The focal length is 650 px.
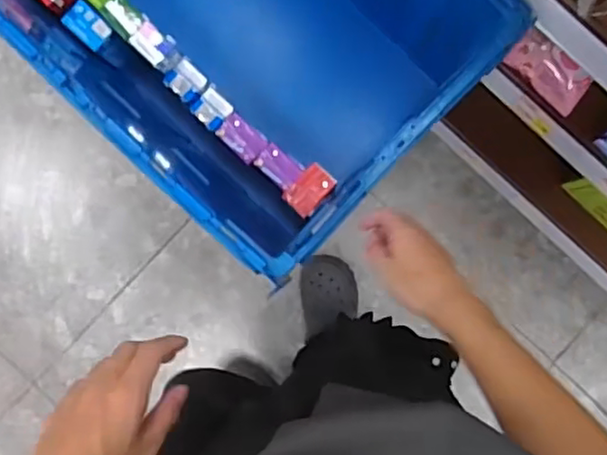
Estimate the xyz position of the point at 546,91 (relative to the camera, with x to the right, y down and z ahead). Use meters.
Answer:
(0.351, -0.197, 0.910)

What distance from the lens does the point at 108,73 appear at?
952 mm

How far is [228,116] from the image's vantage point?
0.88m

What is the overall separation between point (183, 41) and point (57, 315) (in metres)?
0.78

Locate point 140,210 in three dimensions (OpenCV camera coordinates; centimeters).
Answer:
(-35.6, -4.0, 149.1)

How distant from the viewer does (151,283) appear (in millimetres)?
1492

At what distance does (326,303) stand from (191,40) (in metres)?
0.63

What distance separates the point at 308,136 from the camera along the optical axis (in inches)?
40.74

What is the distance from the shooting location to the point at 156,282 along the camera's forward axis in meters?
1.49

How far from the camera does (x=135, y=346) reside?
522 mm

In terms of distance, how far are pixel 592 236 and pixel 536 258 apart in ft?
0.46

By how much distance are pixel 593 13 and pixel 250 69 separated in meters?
0.53

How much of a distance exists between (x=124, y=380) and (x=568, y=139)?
2.445 ft

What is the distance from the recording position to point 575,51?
72.3 cm

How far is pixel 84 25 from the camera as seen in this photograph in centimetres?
90.2

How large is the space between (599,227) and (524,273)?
201 millimetres

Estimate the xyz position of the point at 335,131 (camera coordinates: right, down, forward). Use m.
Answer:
(0.053, -0.152, 1.019)

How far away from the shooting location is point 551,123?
0.95 metres
